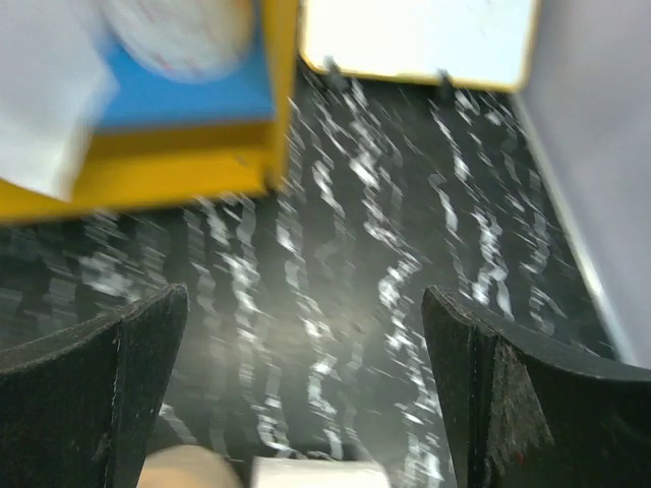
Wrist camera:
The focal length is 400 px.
Query: If y grows downward from the top of the photo, does the black marble have a smaller y than the white paper towel roll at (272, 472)?
A) yes B) no
Result: A)
Query: Which has less clearance from the photo's top edge, the black marble or the white paper towel roll?
A) the black marble B) the white paper towel roll
Result: A)
Query: Once the picture is given a quarter turn to the right, is the black marble positioned higher or lower than the white paper towel roll?
A) lower B) higher
Result: A)
Query: In a depth map where nearer surfaces are rendered brighter, which of the white paper towel roll or the black marble would appear darker?
A) the white paper towel roll B) the black marble
Result: B)
